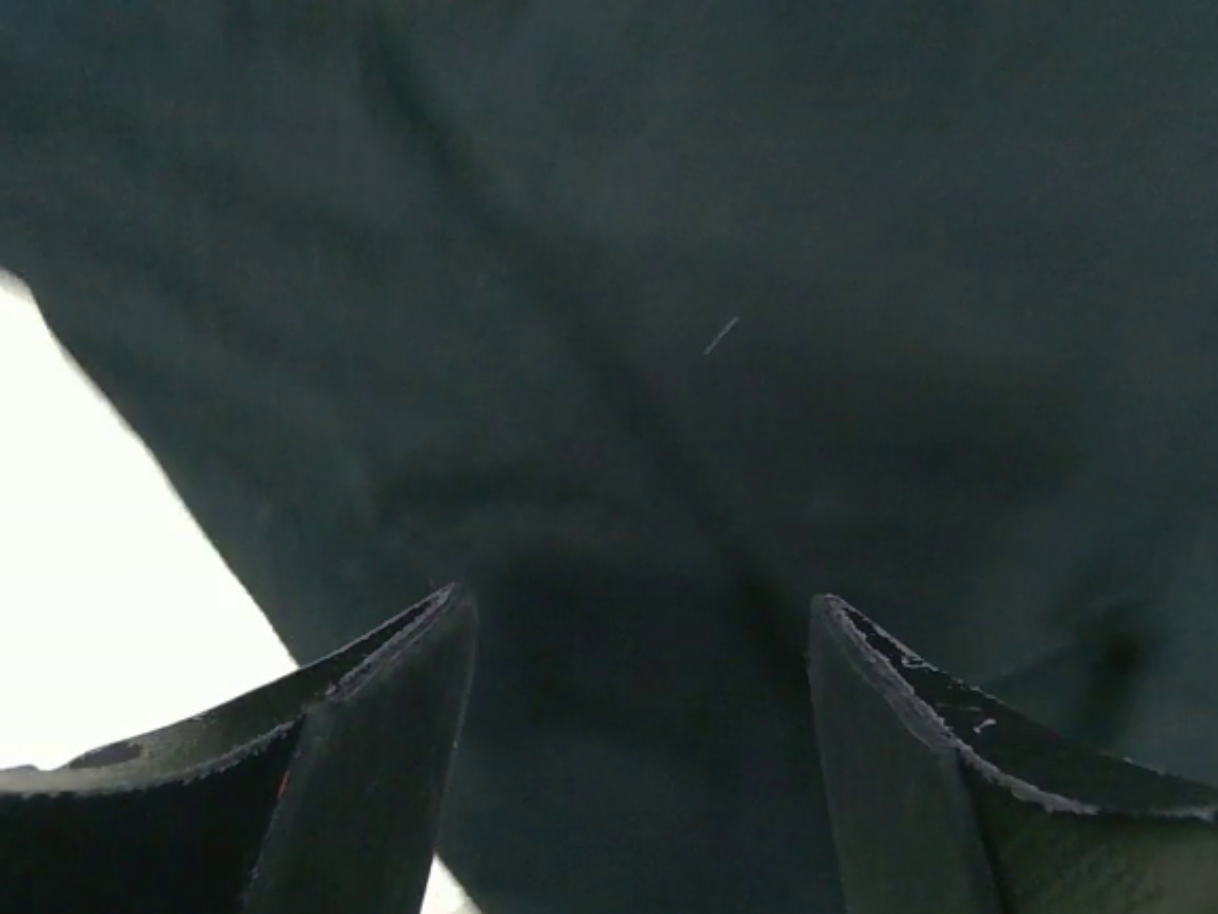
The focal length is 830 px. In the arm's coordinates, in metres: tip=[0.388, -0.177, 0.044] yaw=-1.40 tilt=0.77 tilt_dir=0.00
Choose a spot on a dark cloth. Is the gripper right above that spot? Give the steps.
Dark cloth: at (655, 321)
Where the gripper would land: (623, 575)
Gap right in the image ~ 0.006 m
Gap up in the image ~ 0.055 m
Image right, in the arm's axes = (cos(yaw), sin(yaw)) = (cos(-1.40), sin(-1.40)) = (0.170, -0.985)
Image up, in the arm's axes = (-sin(yaw), cos(yaw)) = (0.985, 0.170)
Move = gap right * image right + gap up * image up = 0.006 * (0.170, -0.985) + 0.055 * (0.985, 0.170) = (0.055, 0.003) m
Target = tip + move = (0.388, -0.177) + (0.055, 0.003) = (0.443, -0.174) m
Distance to move = sqrt(0.055**2 + 0.003**2) = 0.055 m
Lined up (within 0.02 m)? 0.055 >= 0.02, so no
